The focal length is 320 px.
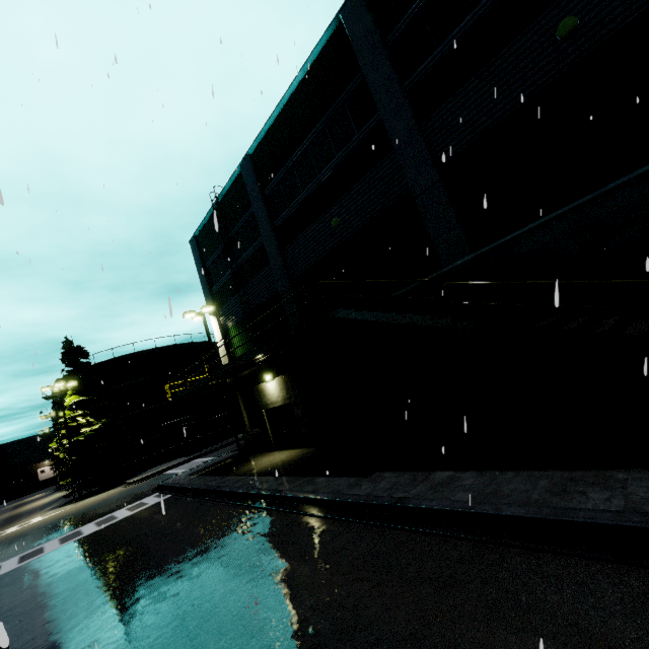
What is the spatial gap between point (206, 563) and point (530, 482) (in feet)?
24.4

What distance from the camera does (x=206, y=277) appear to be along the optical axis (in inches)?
852

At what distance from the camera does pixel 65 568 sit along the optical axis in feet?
35.8

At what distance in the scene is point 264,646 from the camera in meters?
4.55

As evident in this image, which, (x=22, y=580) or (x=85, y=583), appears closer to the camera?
(x=85, y=583)

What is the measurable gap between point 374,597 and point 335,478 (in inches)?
211

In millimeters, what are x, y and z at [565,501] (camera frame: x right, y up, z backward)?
(3792, -2786, -5109)

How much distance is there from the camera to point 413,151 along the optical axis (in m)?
10.1

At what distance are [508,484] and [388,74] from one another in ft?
39.0

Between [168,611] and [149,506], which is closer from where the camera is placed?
[168,611]

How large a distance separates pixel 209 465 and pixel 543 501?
2047cm

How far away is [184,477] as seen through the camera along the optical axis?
20141 millimetres

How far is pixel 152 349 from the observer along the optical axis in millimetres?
35812

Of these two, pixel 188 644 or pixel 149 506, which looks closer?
pixel 188 644

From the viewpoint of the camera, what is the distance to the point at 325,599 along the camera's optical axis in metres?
5.10

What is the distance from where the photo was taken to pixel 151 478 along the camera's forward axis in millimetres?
27094

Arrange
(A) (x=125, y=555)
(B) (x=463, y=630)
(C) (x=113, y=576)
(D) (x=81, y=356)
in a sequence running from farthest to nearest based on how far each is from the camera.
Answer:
(D) (x=81, y=356) → (A) (x=125, y=555) → (C) (x=113, y=576) → (B) (x=463, y=630)

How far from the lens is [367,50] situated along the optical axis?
1082 centimetres

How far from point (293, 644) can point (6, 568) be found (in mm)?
16708

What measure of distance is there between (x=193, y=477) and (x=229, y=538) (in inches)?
468

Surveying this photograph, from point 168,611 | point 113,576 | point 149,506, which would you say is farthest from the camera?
point 149,506

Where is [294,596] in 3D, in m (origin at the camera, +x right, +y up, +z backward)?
(-0.50, -4.55, -5.43)

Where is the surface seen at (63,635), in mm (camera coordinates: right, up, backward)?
(-5353, -6372, -6652)
